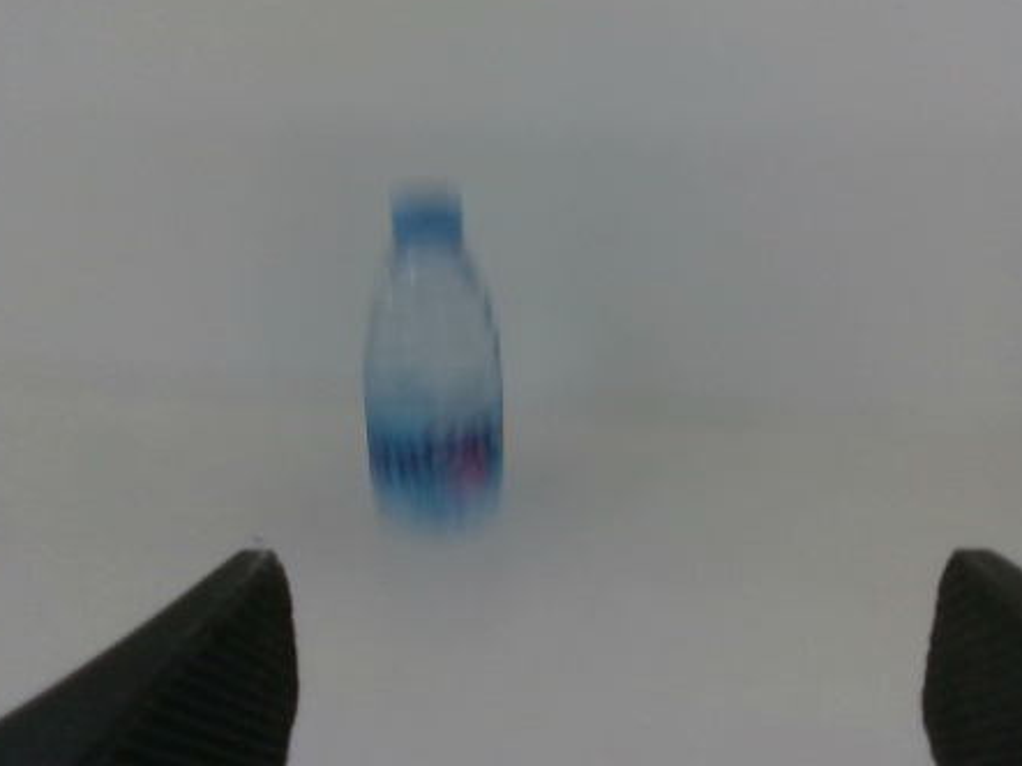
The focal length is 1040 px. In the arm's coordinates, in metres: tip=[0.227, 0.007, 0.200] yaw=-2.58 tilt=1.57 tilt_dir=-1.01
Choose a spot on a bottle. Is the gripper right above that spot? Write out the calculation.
Bottle: at (432, 358)
Spot straight below the gripper: below the image
Offset right in the image ≈ -0.061 m
Offset up in the image ≈ 0.346 m
Image right, in the arm's axes = (cos(yaw), sin(yaw)) = (cos(-2.58), sin(-2.58)) = (-0.846, -0.533)
Image up, in the arm's axes = (-sin(yaw), cos(yaw)) = (0.533, -0.846)
Move = offset right × image right + offset up × image up = -0.061 × (-0.846, -0.533) + 0.346 × (0.533, -0.846) = (0.236, -0.260) m
Target = tip + move = (0.227, 0.007) + (0.236, -0.260) = (0.463, -0.253) m
Length of the move = √(0.236² + (-0.260)²) = 0.351 m
Lined up (within 0.02 m)? 0.351 ≥ 0.02, so no
